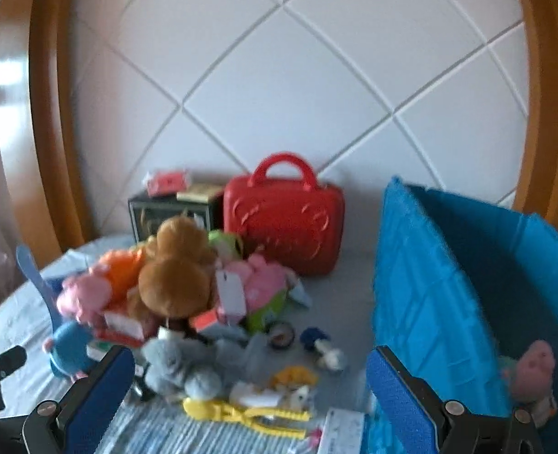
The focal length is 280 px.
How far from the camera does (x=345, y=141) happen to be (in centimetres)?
67.5

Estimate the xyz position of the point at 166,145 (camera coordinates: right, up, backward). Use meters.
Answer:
(-0.314, 0.241, -0.737)

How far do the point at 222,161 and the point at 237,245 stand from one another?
0.26 m

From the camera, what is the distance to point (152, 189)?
2.217ft

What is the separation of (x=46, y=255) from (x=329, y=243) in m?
0.95

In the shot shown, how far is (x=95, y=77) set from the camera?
2.172ft

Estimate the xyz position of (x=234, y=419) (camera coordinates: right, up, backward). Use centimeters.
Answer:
(-5.7, -26.4, -32.2)

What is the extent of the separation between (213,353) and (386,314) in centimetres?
25.1

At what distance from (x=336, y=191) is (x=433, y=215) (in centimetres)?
21.9

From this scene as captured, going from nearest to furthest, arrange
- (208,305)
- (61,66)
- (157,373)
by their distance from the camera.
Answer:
1. (157,373)
2. (208,305)
3. (61,66)

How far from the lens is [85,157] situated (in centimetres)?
78.0

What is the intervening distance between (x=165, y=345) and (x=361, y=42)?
0.75 m

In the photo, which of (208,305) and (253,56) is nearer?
(208,305)

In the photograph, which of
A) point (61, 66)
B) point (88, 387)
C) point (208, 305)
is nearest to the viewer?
point (88, 387)

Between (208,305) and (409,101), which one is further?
(409,101)

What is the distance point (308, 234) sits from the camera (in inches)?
24.31

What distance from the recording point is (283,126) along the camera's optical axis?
2.236 feet

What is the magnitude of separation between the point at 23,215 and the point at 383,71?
1.19 metres

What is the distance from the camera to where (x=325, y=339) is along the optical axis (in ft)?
1.49

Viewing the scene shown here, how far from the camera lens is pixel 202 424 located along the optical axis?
326 mm

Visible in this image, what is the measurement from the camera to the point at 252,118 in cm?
68.4

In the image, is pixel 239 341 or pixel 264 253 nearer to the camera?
pixel 239 341

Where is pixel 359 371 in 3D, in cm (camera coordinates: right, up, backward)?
(14.6, -24.5, -43.2)
